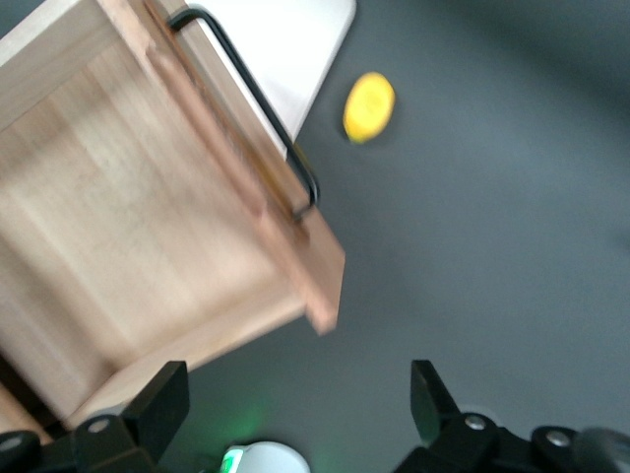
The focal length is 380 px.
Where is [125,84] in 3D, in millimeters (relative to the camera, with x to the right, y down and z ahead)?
(-173, -136, 334)

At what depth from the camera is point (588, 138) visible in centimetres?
48.8

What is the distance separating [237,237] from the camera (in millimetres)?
365

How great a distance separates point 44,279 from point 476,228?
0.538 m

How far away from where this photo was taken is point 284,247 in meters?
0.256

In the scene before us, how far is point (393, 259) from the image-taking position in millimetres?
575

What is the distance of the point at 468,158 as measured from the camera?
0.515 m

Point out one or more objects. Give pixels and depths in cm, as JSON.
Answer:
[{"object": "drawer", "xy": [127, 218], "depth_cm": 37.5}]

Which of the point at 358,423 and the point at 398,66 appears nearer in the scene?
the point at 398,66

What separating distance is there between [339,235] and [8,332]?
39.9 cm

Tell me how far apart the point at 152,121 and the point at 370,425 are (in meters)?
0.607

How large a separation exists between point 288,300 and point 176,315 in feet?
0.515

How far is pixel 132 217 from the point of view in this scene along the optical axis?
0.374 meters

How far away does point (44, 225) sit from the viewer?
385 millimetres

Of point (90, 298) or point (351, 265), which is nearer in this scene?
point (90, 298)

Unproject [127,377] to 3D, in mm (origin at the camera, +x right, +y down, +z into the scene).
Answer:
(-194, 142, 379)

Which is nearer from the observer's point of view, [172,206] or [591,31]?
[172,206]

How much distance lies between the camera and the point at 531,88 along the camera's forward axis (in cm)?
47.9
